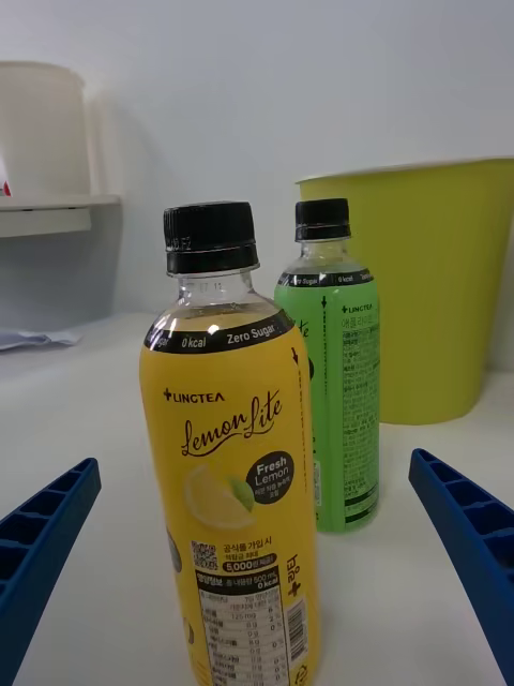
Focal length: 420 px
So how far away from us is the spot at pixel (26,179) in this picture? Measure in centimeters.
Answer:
82.9 centimeters.
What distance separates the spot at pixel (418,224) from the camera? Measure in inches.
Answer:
13.1 inches.
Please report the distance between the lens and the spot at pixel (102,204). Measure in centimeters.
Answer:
86.5 centimeters.
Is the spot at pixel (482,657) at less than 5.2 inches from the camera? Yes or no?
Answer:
No.
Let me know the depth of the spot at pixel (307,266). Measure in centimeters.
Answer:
23.6 centimeters.
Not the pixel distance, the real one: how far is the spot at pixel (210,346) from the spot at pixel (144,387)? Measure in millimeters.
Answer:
30 millimeters.
